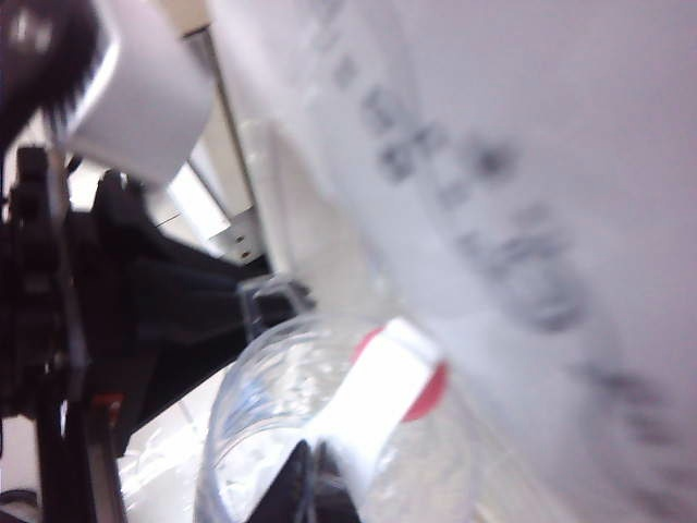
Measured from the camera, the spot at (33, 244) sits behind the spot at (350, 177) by 1.6 inches.
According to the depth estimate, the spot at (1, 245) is 4.9 inches from the camera.
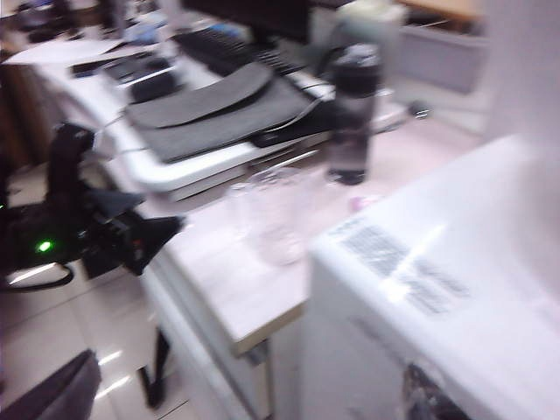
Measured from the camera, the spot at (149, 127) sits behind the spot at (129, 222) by 11.6 inches.
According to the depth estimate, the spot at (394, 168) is 27.7 inches from the camera.
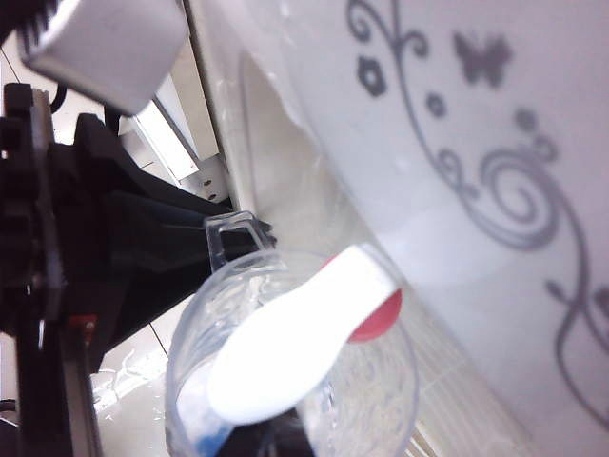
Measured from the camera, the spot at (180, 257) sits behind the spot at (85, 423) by 1.4 inches.
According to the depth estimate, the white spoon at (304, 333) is 3.7 inches from the camera.
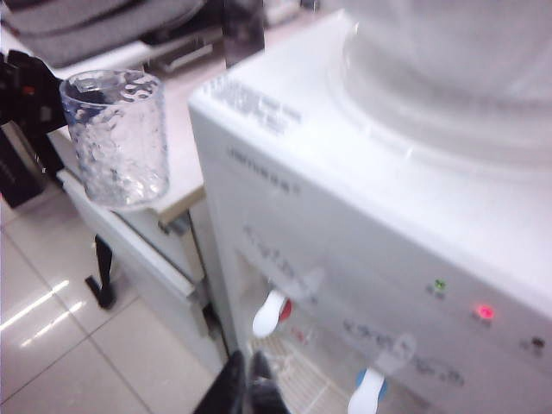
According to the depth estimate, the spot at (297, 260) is 11.4 inches from the camera.
